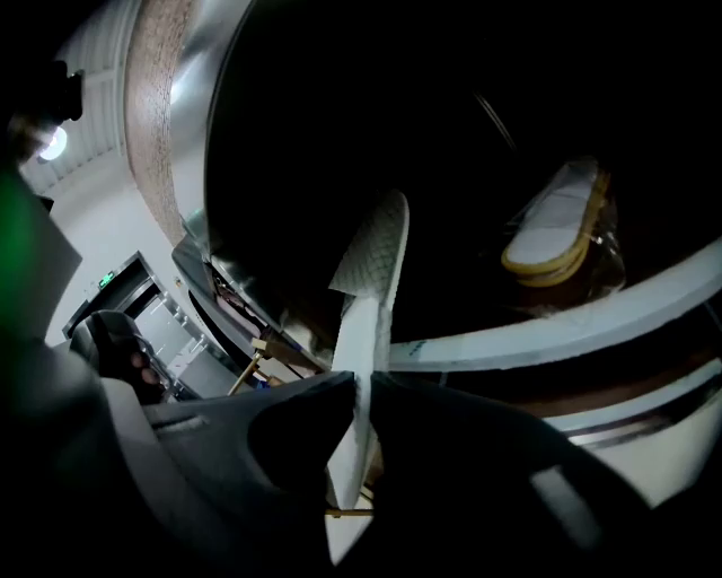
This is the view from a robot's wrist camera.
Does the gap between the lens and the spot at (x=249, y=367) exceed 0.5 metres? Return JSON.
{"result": true}
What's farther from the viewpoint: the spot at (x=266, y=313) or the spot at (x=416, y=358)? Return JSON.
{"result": "spot at (x=266, y=313)"}
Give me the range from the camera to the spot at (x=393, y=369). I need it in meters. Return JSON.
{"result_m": 0.179}
